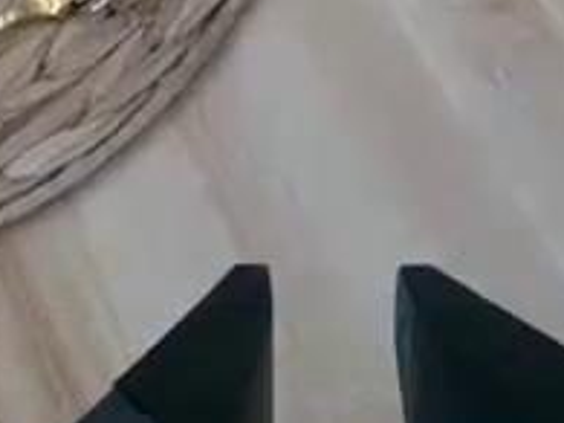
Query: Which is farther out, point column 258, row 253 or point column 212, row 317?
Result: Point column 258, row 253
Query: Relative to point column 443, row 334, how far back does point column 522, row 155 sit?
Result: 22.0 centimetres
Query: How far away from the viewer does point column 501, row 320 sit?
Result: 9.2 centimetres
